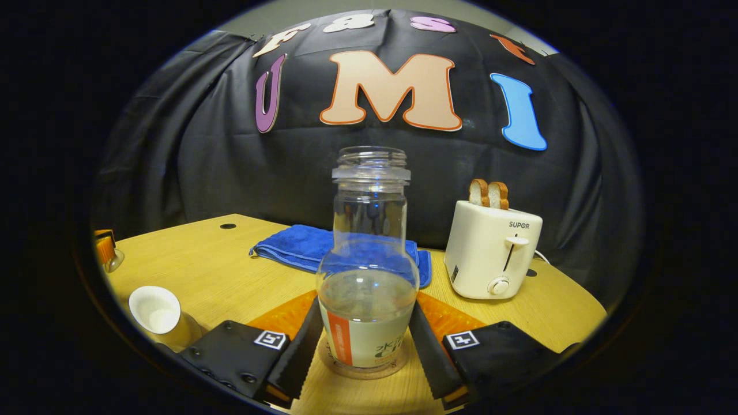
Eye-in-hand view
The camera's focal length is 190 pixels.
Measured in 3D, the distance from the tabletop at (230,271) to the bottle at (368,271) is 0.310 m.
Relative to the camera, the bottle at (368,271) sits at a depth of 0.086 m.
Between the white toaster at (493,251) and the tabletop at (230,271), the one more in the foreground is the white toaster.
Measured from the camera, pixel (361,172) is 0.084 m away.
Measured from the camera, pixel (391,158) is 0.086 m away.
